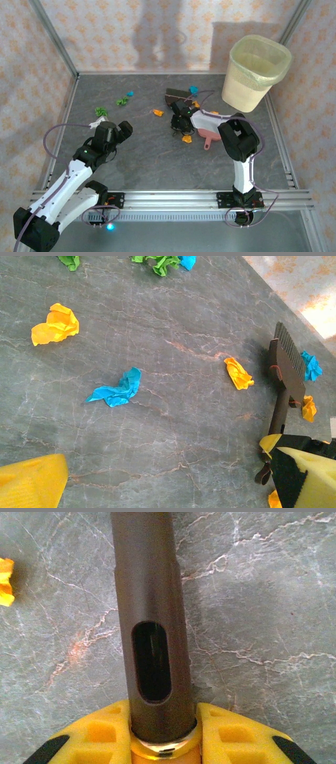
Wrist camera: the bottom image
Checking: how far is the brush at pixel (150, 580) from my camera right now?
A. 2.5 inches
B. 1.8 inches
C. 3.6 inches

A.

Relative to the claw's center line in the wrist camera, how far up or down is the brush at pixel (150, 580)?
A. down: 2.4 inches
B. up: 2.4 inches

B.

